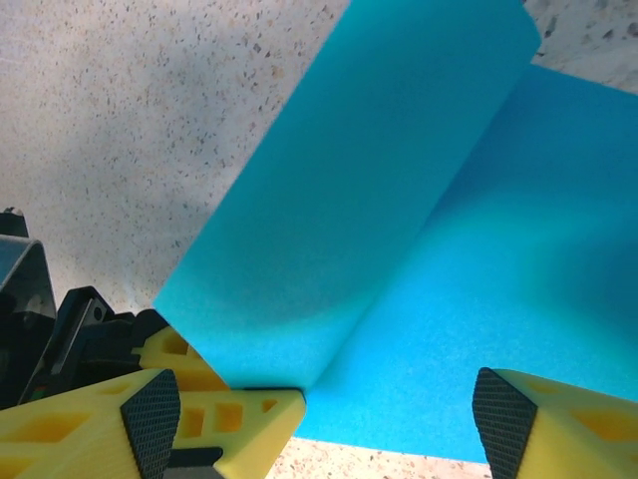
sideways and vertical correction to aim the gripper at the blue paper at pixel (x=411, y=77)? Answer in cm. No need to be exact. Reply in plain English.
Answer:
Roughly 2 centimetres right and 7 centimetres up.
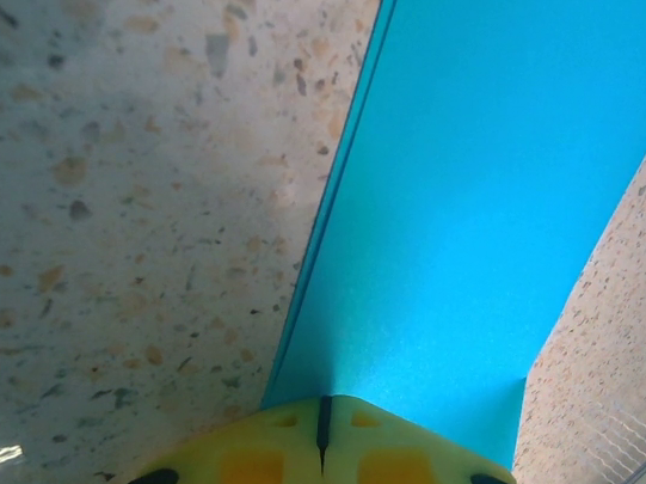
sideways and vertical correction to aim the gripper at the blue paper at pixel (x=520, y=81)? Answer in cm. No need to be exact. Reply in plain English.
Answer:
Roughly 3 centimetres right and 6 centimetres up.
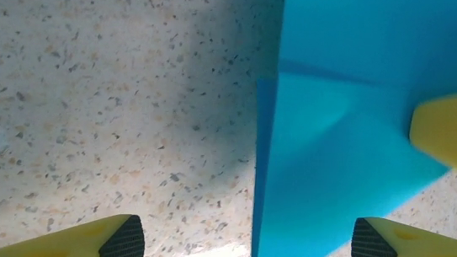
sideways and vertical correction to aim the gripper at the blue paper at pixel (x=397, y=23)? Answer in cm. No need to be exact. Reply in plain English.
Answer:
Roughly 6 centimetres right and 5 centimetres up.
